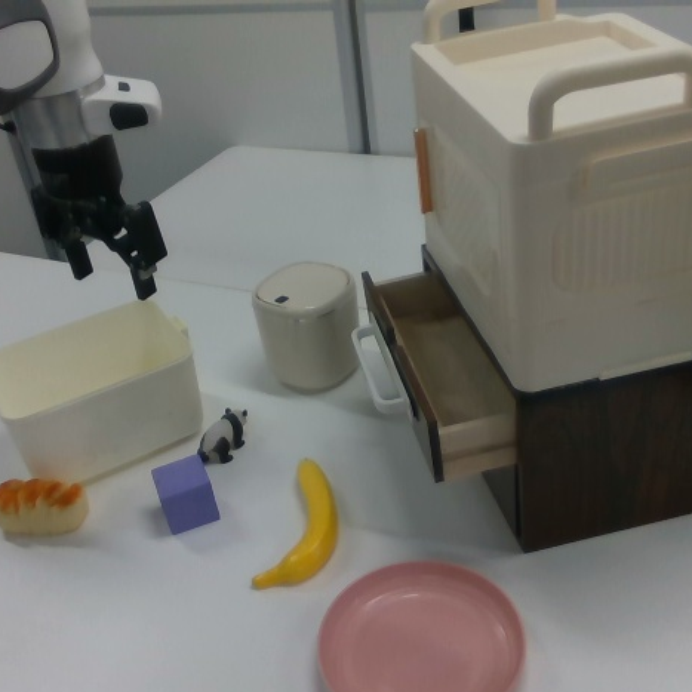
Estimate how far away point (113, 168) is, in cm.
84.3
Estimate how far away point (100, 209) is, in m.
0.856
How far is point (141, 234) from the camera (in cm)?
84.7
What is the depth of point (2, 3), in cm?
69.0
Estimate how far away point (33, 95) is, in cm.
77.6
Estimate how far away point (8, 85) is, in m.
0.697
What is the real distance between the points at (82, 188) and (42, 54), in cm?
14.1
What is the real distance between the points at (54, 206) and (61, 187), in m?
0.085
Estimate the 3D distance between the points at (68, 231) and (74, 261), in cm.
4.9
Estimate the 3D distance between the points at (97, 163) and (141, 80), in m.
0.091
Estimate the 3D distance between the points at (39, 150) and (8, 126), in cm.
3.3
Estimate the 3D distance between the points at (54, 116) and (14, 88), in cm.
8.0
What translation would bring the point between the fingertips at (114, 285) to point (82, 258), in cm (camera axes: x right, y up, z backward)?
-3.7, 2.9, -1.1
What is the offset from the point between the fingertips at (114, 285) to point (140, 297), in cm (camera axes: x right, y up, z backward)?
3.3, -1.4, 3.3
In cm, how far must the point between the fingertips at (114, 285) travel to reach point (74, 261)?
4.9
